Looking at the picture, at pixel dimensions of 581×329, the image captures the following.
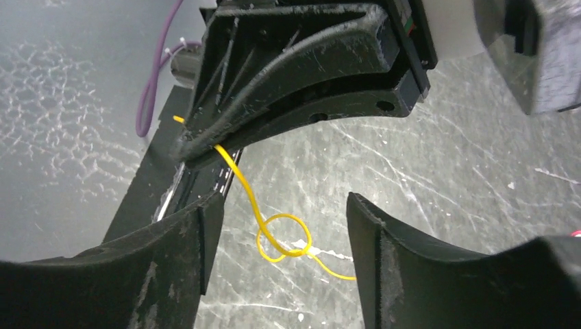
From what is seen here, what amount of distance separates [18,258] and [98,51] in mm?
312

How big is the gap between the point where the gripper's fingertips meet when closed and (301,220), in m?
0.268

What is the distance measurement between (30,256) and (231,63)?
0.375 metres

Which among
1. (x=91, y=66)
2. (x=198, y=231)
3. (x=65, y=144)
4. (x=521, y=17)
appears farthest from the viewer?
(x=91, y=66)

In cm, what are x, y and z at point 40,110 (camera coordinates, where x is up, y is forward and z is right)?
(7.4, 41.3, -36.0)

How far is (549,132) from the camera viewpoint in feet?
1.782

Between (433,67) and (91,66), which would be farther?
(91,66)

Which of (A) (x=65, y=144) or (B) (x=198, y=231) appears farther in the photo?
(A) (x=65, y=144)

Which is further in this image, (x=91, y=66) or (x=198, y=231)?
(x=91, y=66)

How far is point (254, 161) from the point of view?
0.434 meters

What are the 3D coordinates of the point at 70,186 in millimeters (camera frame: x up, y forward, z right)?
(-31, 379, -290)

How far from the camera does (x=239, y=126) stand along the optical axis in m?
0.144

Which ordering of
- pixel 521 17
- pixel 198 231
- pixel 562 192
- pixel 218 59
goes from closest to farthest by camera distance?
pixel 521 17 → pixel 198 231 → pixel 218 59 → pixel 562 192

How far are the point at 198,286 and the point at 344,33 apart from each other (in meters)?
0.105

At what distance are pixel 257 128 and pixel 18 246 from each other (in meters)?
0.381

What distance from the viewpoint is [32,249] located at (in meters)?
0.345

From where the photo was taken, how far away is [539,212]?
473 mm

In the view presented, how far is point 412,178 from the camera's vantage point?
0.462 m

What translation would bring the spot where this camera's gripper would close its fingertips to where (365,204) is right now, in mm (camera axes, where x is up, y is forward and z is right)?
(2, -30, 34)

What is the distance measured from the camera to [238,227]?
39.3cm

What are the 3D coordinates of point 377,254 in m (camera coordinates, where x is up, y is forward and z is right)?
(-0.028, 0.092, 0.025)

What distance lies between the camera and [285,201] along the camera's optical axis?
0.417 metres

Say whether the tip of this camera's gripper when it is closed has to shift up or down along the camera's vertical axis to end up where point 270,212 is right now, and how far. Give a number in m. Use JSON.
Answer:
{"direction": "down", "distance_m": 0.049}

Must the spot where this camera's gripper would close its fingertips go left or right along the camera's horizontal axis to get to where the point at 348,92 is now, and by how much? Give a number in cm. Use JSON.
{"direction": "right", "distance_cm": 2.8}

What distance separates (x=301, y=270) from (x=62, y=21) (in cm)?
54.4

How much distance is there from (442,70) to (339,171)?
12.19 inches

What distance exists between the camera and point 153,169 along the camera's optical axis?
0.401 metres
